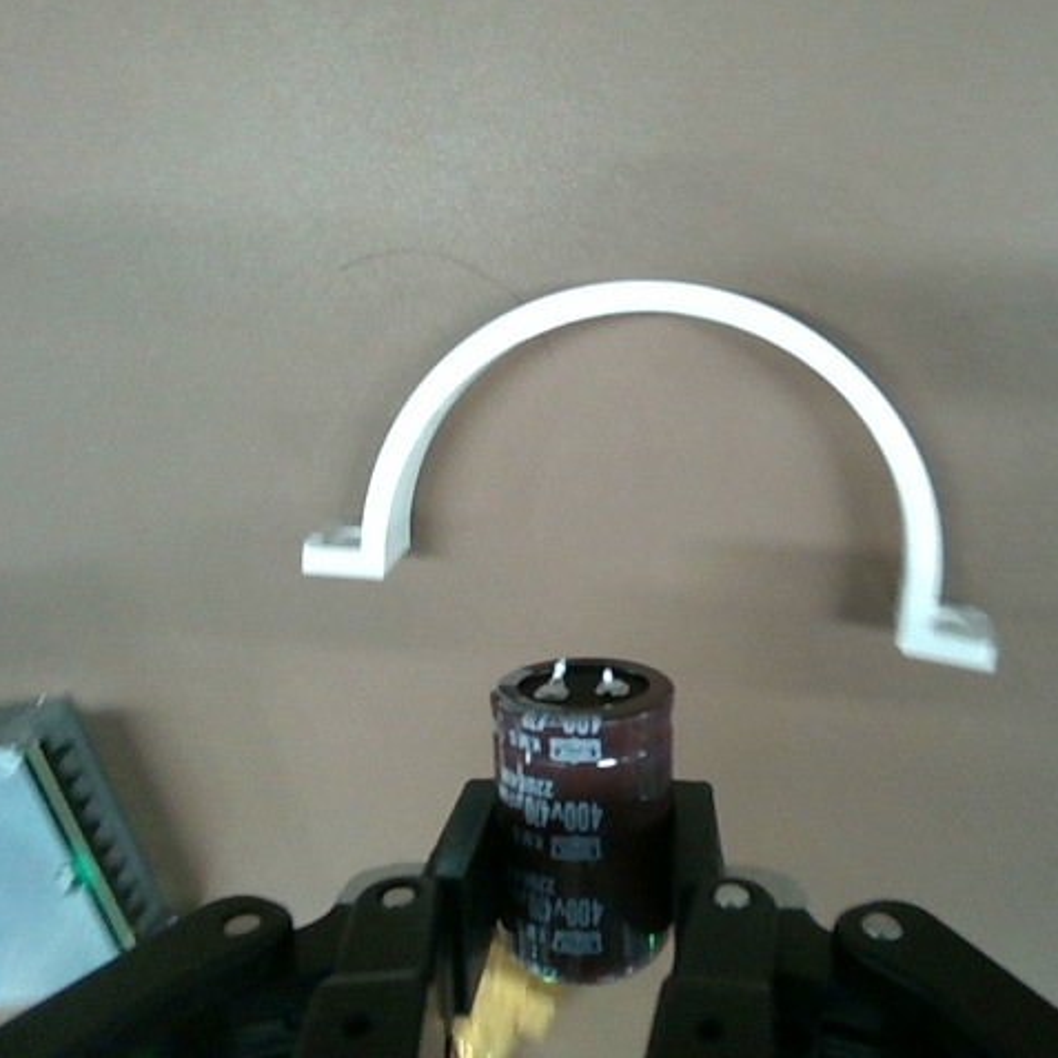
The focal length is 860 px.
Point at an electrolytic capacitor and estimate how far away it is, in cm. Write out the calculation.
Position in the image: (580, 724)
Opposite edges: (582, 659), (582, 981)
Size in pixels = 981 − 659 = 322 px
Real size ≈ 5.1 cm
Depth = focal length × real size ÷ size in pixels = 860 × 5.1 ÷ 322 = 13.6 cm
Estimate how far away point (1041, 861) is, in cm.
28.4
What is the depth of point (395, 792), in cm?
30.1
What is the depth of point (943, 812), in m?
0.281
